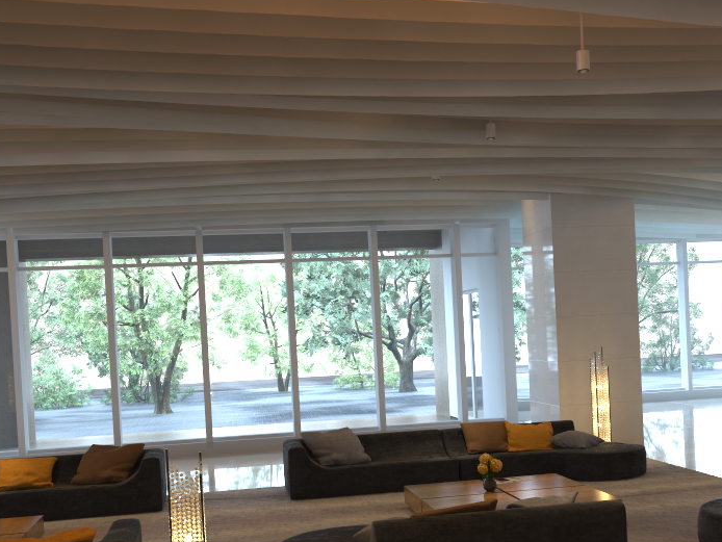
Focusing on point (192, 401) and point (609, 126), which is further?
point (192, 401)

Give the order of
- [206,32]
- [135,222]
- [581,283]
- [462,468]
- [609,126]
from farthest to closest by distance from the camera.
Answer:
[135,222] > [581,283] > [462,468] > [609,126] > [206,32]

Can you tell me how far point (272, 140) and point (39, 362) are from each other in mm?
7069

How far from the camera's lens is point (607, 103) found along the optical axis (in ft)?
25.8

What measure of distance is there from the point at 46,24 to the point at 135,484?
5.09 metres

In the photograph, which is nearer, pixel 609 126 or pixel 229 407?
pixel 609 126

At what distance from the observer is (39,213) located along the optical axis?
13.8 metres

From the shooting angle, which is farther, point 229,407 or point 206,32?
point 229,407

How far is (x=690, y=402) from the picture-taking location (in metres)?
19.1

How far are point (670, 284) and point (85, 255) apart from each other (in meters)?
12.4

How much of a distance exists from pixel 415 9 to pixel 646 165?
5.07m

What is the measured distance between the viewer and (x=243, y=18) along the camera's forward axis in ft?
20.4

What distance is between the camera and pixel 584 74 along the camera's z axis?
22.9 ft

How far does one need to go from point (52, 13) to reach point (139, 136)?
9.57ft

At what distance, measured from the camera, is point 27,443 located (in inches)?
554

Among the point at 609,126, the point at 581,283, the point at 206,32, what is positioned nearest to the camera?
the point at 206,32

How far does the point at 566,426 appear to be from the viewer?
36.1 feet

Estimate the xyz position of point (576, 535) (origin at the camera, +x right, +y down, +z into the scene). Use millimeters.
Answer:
(1384, 1692, 5743)

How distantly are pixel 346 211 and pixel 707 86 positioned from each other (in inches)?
297

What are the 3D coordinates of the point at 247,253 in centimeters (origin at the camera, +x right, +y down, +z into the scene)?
(-181, -27, 1485)

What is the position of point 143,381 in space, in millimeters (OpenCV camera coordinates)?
(-3394, 1726, 14452)

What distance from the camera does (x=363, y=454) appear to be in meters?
10.4

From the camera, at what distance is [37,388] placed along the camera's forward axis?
1420cm
